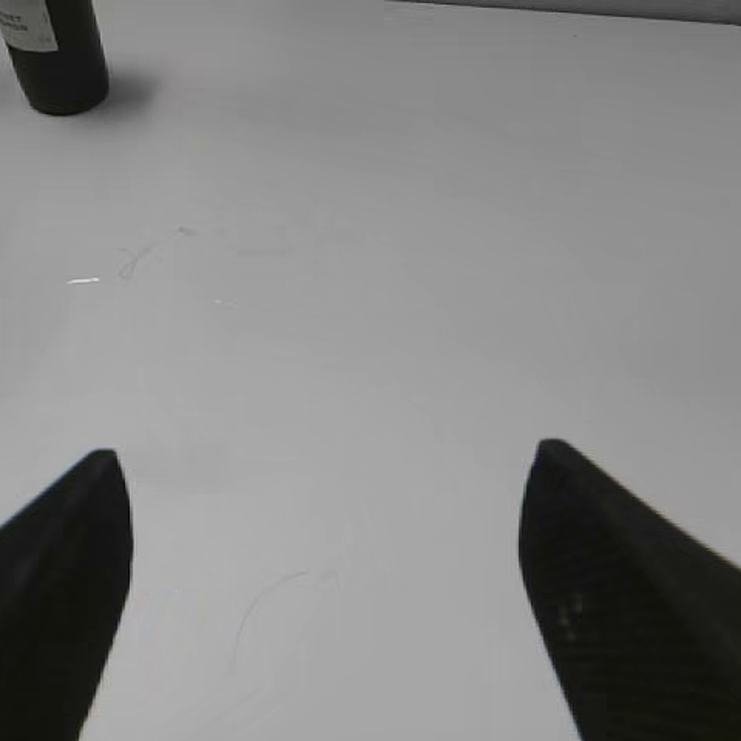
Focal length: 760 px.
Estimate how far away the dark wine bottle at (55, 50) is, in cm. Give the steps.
True size ≈ 5.6 cm
Edge pixels: (13, 62), (98, 40)
Size in pixels = √((98 − 13)² + (62 − 40)²) = 88 px
Distance = focal length × true size ÷ size in pixels = 760 × 5.6 ÷ 88 = 48.4 cm
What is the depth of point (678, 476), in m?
0.35
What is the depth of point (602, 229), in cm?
46.0
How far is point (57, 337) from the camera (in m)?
0.40
